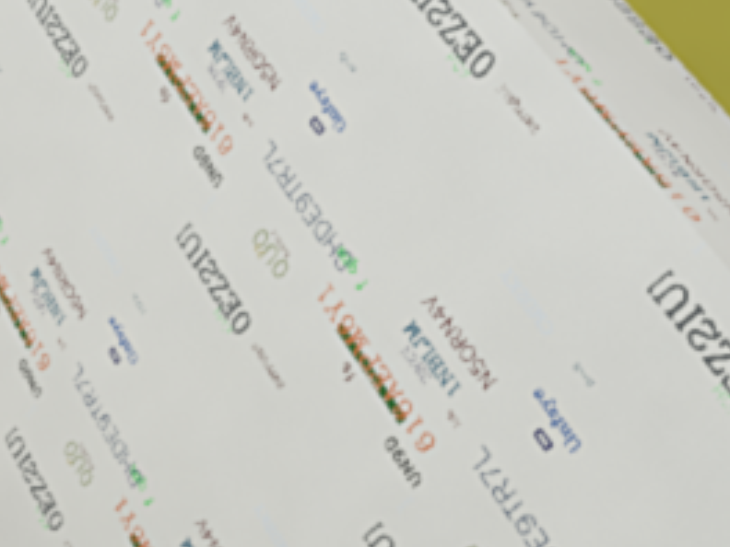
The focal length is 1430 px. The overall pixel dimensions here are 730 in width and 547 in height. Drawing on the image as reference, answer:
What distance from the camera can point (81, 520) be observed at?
0.29 metres

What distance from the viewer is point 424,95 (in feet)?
0.80

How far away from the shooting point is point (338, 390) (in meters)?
0.26

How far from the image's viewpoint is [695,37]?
502 millimetres

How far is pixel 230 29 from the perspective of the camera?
0.878 ft

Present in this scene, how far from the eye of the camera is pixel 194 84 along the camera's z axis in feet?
0.90
